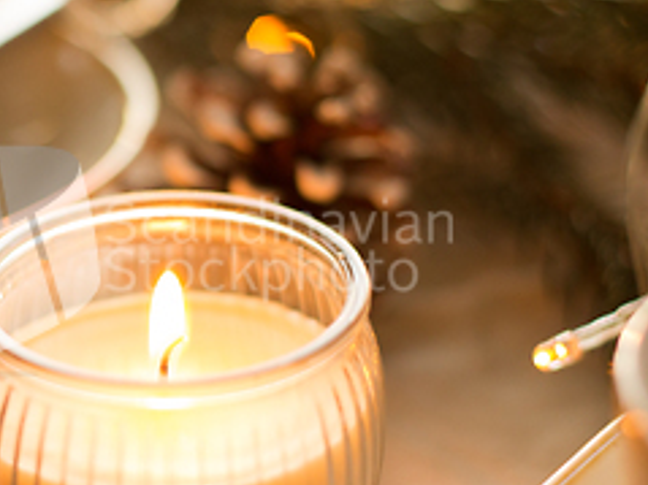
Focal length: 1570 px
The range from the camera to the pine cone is 0.40 metres.
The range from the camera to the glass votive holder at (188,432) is 0.29 metres.
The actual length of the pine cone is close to 0.06 metres.
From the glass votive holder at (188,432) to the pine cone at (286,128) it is 0.13 metres.
